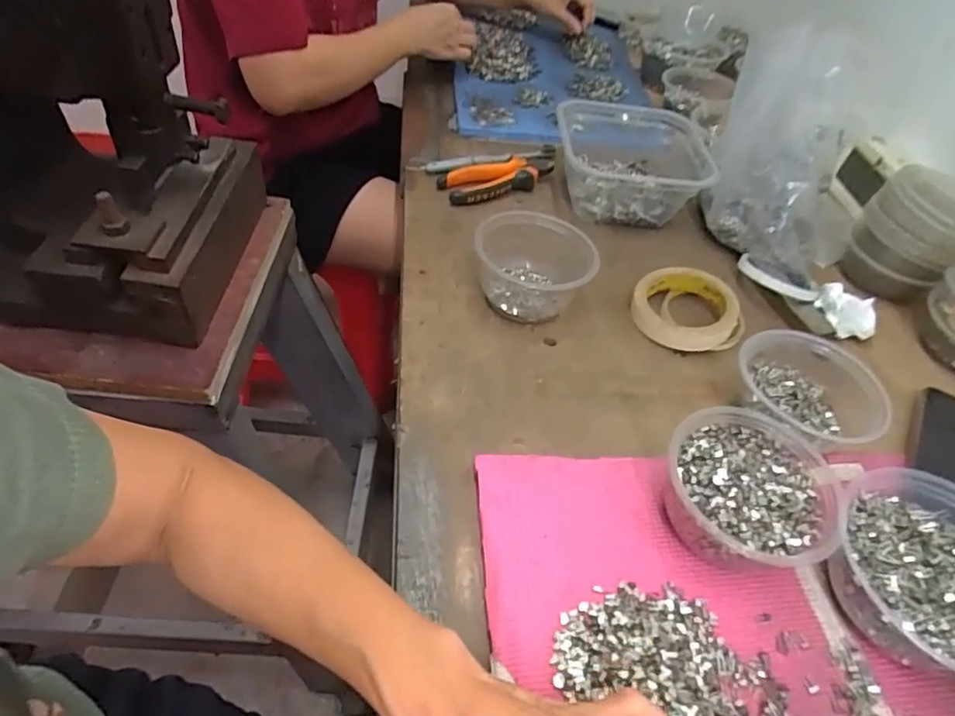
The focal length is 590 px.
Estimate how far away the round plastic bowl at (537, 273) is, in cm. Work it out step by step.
Edges: (478, 266), (600, 266)
True span across the view ≈ 11.7 cm
Span in the image = 600 - 478 = 122 px
Depth = focal length · true span / span in the image = 590 · 11.7 / 122 = 56.6 cm
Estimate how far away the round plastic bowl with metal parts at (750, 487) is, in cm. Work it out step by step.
Edges: (663, 494), (839, 494)
True span across the view ≈ 12.5 cm
Span in the image = 839 - 663 = 176 px
Depth = focal length · true span / span in the image = 590 · 12.5 / 176 = 41.9 cm
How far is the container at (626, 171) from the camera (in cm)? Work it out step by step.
Edges: (564, 163), (715, 164)
True span across the view ≈ 18.5 cm
Span in the image = √((715 - 564)² + (164 - 163)²) = 151 px
Depth = focal length · true span / span in the image = 590 · 18.5 / 151 = 72.3 cm
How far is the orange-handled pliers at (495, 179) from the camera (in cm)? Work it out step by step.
Edges: (437, 188), (554, 166)
True span across the view ≈ 14.3 cm
Span in the image = √((554 - 437)² + (188 - 166)²) = 119 px
Depth = focal length · true span / span in the image = 590 · 14.3 / 119 = 70.9 cm
